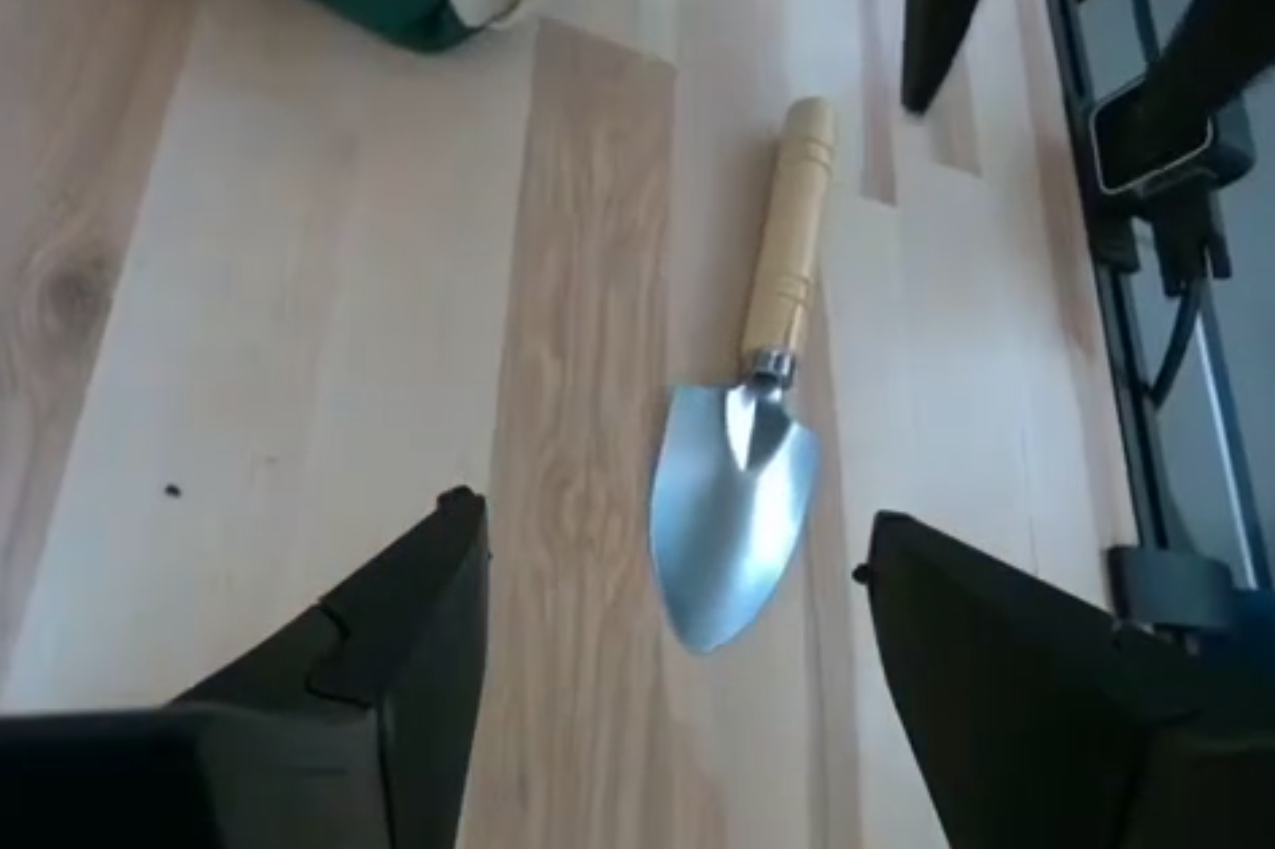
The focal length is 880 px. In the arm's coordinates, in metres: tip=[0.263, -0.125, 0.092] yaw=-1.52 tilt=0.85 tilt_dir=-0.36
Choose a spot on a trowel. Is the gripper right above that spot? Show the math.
Trowel: pixel (750, 424)
Going straight down, the gripper lands at: (488, 655)
Error right in the picture ≈ 0.068 m
Error up in the picture ≈ 0.065 m
Picture right, in the arm's axes = (cos(yaw), sin(yaw)) = (cos(-1.52), sin(-1.52)) = (0.051, -0.999)
Picture up, in the arm's axes = (-sin(yaw), cos(yaw)) = (0.999, 0.051)
Move = error right × picture right + error up × picture up = 0.068 × (0.051, -0.999) + 0.065 × (0.999, 0.051) = (0.068, -0.065) m
Goal = tip + move = (0.263, -0.125) + (0.068, -0.065) = (0.331, -0.190) m
Length of the move = √(0.068² + (-0.065)²) = 0.094 m
Lined up (within 0.02 m)? 0.094 ≥ 0.02, so no
